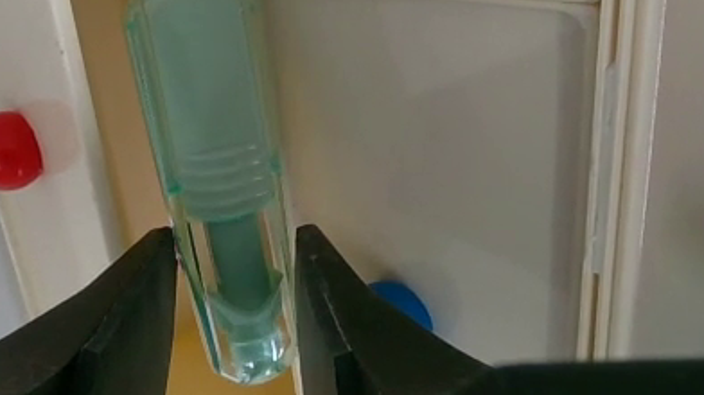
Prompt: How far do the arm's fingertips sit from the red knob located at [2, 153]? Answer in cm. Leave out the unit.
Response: 6.1

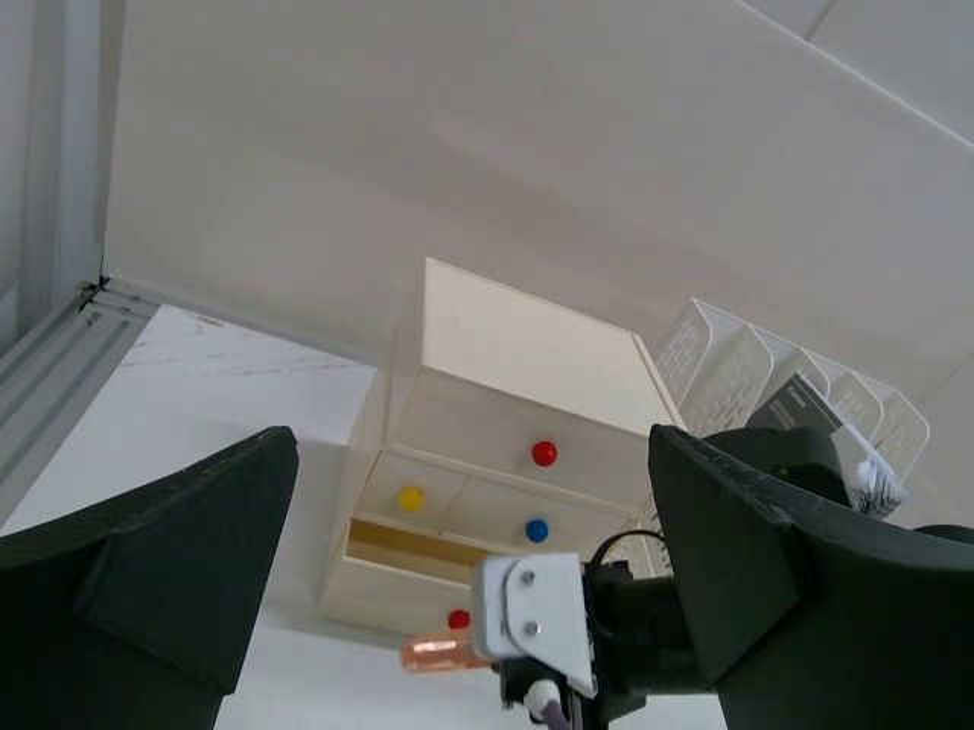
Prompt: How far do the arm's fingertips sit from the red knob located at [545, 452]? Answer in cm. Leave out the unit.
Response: 29.5

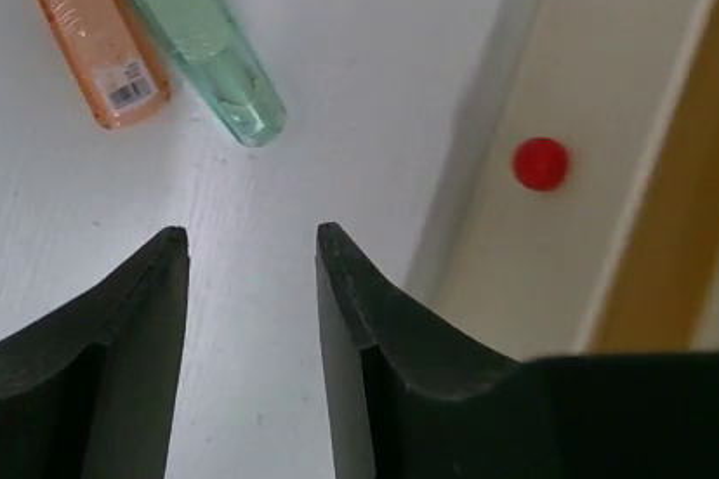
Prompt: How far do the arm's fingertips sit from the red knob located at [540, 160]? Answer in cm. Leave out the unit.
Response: 13.2

